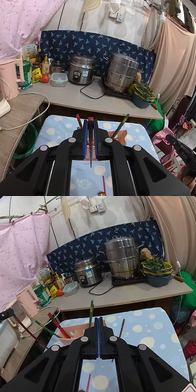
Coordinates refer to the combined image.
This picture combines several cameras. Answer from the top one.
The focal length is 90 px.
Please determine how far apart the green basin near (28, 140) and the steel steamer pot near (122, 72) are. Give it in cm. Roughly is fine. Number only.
91

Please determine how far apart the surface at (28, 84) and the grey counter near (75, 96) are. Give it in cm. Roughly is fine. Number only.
41

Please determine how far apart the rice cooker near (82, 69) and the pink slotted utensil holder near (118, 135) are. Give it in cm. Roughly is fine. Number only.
60

